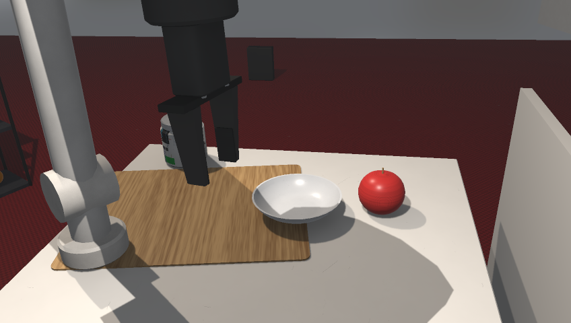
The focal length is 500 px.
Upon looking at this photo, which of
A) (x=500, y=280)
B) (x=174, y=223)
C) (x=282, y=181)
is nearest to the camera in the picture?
(x=174, y=223)

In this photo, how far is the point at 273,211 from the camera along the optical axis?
827 millimetres

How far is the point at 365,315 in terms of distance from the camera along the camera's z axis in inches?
24.33

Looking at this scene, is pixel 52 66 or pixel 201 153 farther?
pixel 52 66

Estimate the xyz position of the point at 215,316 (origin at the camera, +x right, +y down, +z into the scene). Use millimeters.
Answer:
(-89, 196, 624)

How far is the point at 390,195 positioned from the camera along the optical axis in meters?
0.780

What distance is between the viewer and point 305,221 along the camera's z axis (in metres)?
0.763

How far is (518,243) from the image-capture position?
880 mm

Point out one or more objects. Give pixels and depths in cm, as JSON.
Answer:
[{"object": "bowl", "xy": [297, 198], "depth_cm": 86.5}]

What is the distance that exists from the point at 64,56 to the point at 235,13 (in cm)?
33.4

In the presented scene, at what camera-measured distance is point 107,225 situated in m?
0.727

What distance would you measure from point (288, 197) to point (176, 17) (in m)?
0.562

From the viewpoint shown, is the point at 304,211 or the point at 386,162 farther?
the point at 386,162

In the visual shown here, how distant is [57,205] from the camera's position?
0.671 metres

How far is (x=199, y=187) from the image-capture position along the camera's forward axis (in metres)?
0.919

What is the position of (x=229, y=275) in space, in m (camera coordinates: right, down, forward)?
(-0.079, 0.160, 0.695)

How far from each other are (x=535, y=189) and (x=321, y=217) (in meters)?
0.354

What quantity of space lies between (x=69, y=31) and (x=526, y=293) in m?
0.794
